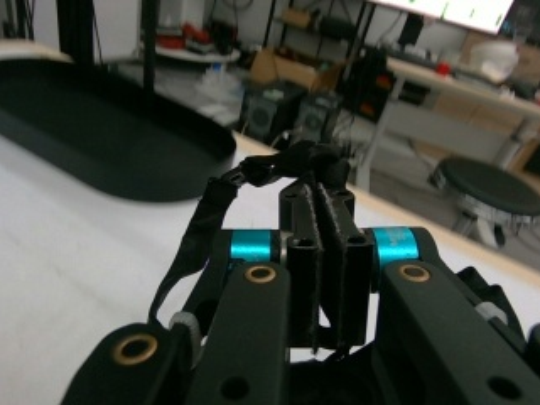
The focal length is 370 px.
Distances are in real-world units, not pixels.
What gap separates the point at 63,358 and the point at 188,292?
0.250 ft

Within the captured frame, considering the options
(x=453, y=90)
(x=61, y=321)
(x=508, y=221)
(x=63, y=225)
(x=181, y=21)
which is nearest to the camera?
(x=61, y=321)

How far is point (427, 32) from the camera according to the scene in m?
2.568

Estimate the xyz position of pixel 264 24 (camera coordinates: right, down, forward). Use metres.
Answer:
(-0.051, -1.528, 3.139)

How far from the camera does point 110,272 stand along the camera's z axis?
9.28 inches

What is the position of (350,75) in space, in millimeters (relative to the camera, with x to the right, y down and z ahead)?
(583, -927, 2660)

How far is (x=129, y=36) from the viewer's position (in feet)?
7.856

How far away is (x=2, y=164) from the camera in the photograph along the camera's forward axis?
0.987ft

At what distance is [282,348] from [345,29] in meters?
3.130

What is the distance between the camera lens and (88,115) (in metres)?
0.403

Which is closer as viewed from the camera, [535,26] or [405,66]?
[405,66]

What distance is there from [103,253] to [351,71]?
2688mm

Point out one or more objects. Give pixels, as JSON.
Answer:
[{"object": "black strap", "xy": [213, 210]}]

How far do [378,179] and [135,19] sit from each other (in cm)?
184.8

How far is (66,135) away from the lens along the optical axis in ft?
1.185

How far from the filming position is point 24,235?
24.5cm

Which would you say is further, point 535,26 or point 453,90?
point 535,26

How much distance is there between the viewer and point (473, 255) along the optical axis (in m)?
0.352
